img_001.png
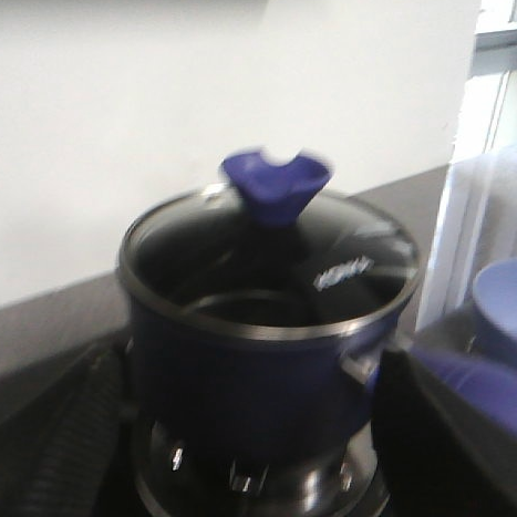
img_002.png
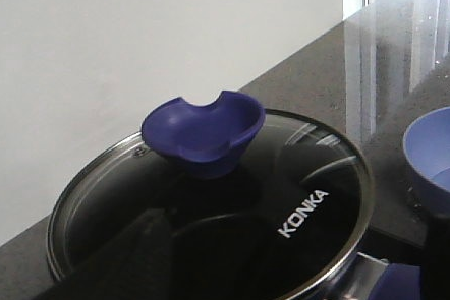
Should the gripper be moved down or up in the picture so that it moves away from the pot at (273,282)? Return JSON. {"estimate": "up"}
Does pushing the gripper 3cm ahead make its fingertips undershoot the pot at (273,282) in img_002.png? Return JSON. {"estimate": true}
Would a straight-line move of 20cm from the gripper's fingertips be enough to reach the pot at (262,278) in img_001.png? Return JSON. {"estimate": true}
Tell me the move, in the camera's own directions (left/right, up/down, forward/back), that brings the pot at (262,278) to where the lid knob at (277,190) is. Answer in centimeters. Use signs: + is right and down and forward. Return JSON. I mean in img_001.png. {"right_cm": 0.8, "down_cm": -4.5, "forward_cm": 2.7}
